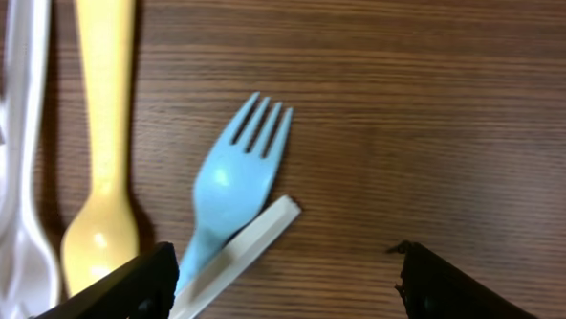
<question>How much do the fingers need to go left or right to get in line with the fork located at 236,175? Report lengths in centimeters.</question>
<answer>left: 2.0 cm</answer>
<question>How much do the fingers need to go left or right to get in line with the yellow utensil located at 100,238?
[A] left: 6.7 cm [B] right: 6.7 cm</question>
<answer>[A] left: 6.7 cm</answer>
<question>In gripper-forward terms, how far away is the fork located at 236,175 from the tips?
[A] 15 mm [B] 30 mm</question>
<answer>[B] 30 mm</answer>
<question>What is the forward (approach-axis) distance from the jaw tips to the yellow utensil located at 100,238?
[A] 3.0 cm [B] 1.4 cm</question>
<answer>[B] 1.4 cm</answer>
